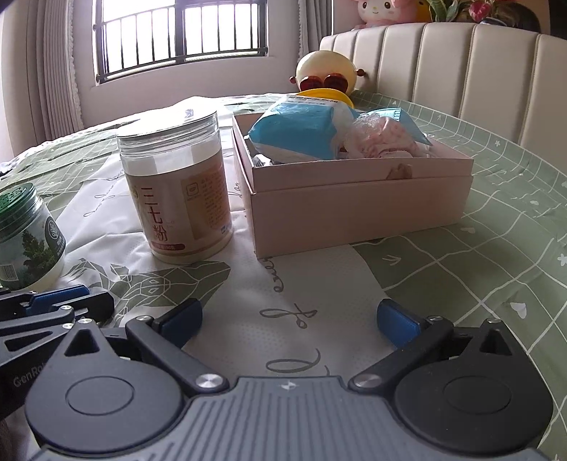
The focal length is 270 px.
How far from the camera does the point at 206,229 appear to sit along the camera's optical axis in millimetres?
180

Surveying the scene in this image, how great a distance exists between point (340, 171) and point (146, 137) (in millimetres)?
123

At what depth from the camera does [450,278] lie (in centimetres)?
15.9

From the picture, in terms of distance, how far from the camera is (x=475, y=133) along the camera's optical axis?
19.03 inches

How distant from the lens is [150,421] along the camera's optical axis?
0.04 meters

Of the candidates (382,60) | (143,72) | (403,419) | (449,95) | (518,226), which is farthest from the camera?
(143,72)

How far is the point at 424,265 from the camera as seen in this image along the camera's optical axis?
0.572 feet

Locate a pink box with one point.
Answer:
(361,196)

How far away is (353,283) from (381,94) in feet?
2.81

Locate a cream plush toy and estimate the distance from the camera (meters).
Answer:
(326, 72), 0.801 meters

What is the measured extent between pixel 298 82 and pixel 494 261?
92.4 cm

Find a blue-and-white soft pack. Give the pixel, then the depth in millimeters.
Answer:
[303, 127], 179 millimeters

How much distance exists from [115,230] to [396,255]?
0.25 meters

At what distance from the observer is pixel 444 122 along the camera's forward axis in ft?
1.86

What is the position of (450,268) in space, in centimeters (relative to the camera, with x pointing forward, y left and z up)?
(16.9, -12.2, -2.7)

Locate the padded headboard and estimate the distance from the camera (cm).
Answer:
(465,63), 45.1 cm

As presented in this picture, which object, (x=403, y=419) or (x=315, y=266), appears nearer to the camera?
(x=403, y=419)

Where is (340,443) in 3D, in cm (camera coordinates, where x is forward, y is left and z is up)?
(3.7, -1.0, -3.8)

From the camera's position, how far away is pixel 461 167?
7.34 inches

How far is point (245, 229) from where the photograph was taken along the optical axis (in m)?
0.22

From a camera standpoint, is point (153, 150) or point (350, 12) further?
point (350, 12)
